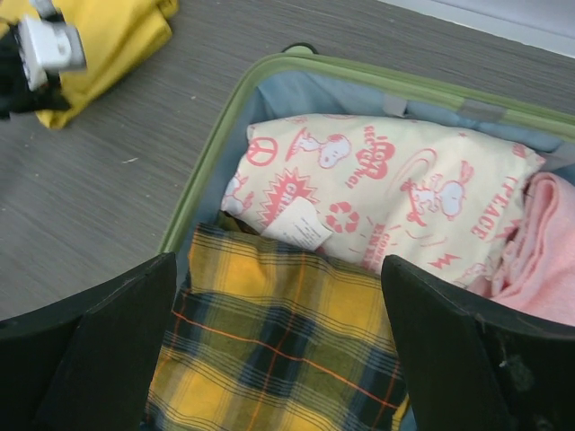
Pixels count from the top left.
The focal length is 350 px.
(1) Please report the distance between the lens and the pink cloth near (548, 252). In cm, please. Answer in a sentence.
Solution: The pink cloth near (548, 252) appears at a camera distance of 29.0 cm.
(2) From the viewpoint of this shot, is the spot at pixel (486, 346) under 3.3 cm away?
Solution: No
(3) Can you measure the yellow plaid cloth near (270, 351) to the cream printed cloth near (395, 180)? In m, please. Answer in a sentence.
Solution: In the real scene, the yellow plaid cloth near (270, 351) and the cream printed cloth near (395, 180) are separated by 0.186 m, point to point.
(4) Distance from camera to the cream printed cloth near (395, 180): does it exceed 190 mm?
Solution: Yes
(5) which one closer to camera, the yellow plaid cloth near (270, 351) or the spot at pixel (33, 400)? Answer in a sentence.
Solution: Comparing how far the yellow plaid cloth near (270, 351) and the spot at pixel (33, 400) are from the camera, the nearer is the spot at pixel (33, 400).
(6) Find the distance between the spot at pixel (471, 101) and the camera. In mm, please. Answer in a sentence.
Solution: From the viewpoint of this photo, the spot at pixel (471, 101) is 279 mm away.
